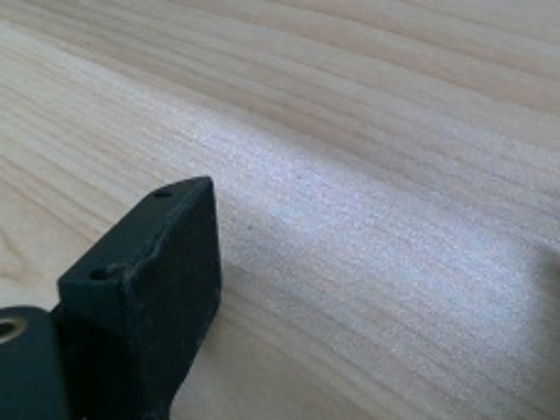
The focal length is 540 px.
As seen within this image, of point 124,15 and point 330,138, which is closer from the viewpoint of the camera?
point 330,138

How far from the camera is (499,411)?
90mm

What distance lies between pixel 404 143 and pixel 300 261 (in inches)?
1.40

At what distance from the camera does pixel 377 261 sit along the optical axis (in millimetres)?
106

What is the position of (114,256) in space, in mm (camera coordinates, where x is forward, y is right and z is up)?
(70, -20, -6)

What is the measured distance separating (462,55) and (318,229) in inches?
2.30

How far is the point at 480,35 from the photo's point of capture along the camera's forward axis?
12.8 centimetres

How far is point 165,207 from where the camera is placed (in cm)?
8.2

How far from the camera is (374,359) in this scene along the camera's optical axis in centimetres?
9.7

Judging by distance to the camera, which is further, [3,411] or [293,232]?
[293,232]

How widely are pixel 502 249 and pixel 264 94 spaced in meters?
0.065

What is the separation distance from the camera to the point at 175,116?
0.420 feet

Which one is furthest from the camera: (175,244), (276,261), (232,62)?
(232,62)

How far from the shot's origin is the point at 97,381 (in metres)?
0.069

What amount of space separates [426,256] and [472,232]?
11 mm

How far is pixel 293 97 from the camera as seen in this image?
0.415 feet

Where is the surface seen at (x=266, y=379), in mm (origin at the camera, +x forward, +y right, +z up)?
(99, -2, -31)

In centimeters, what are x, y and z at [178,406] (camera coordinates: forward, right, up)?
(9.9, -1.8, -3.5)

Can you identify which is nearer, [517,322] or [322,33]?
[517,322]

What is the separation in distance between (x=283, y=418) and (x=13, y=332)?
0.048m

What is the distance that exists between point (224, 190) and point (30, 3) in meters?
0.081

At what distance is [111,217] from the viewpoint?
0.387 feet

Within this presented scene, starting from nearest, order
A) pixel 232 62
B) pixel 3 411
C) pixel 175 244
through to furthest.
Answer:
pixel 3 411 < pixel 175 244 < pixel 232 62
